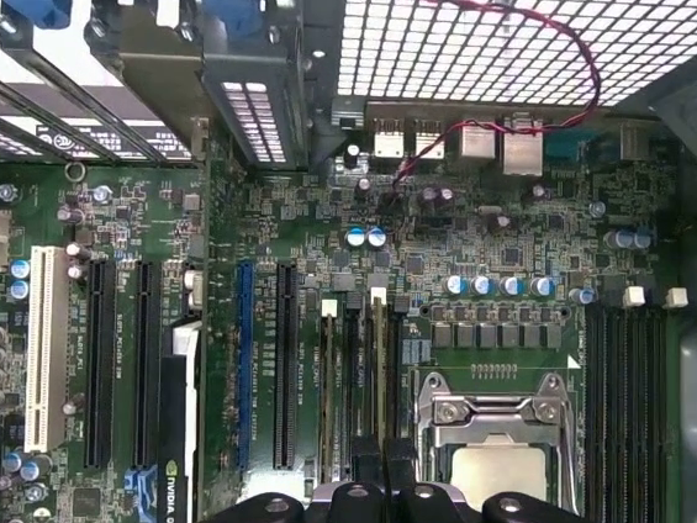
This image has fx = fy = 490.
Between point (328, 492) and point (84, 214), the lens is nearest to point (328, 492).
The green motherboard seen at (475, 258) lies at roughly 22.8 cm from the camera.
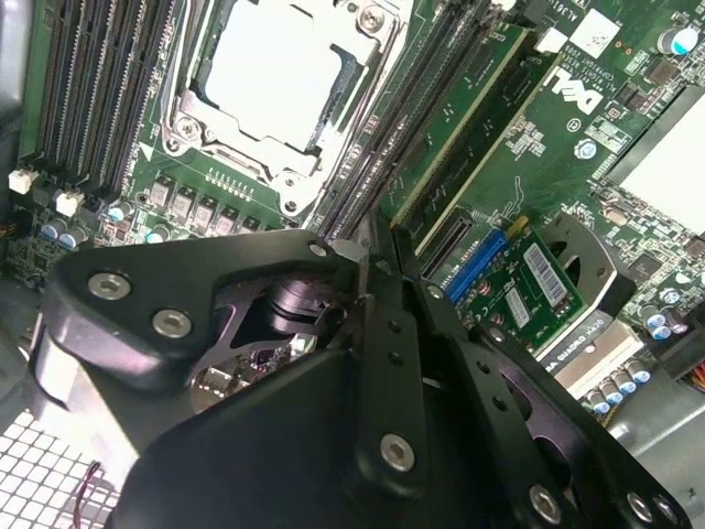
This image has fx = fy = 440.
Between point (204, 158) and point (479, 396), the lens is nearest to point (479, 396).
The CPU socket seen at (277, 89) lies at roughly 16.5 cm from the camera.
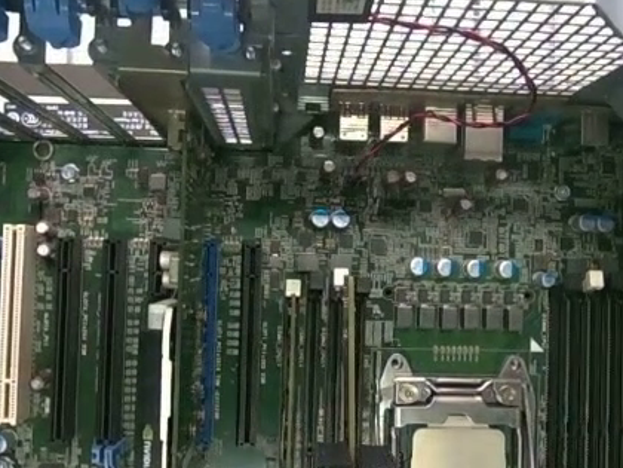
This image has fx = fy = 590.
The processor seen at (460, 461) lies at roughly 26.3 cm from the camera.
